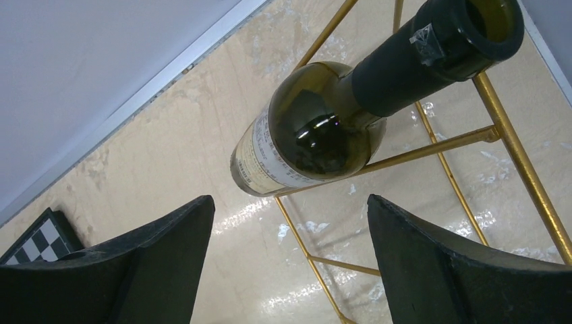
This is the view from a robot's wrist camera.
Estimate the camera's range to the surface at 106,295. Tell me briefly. 6.6 cm or so.
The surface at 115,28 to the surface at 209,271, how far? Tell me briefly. Just about 33.6 cm.
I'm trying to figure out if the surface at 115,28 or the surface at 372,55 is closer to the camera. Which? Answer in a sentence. The nearer one is the surface at 372,55.
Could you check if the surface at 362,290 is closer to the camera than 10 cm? No
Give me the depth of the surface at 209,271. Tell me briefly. About 43.4 cm from the camera.
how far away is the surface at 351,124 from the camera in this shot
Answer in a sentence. It's about 15.0 cm away.
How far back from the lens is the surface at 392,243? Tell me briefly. 10.9 cm or so.
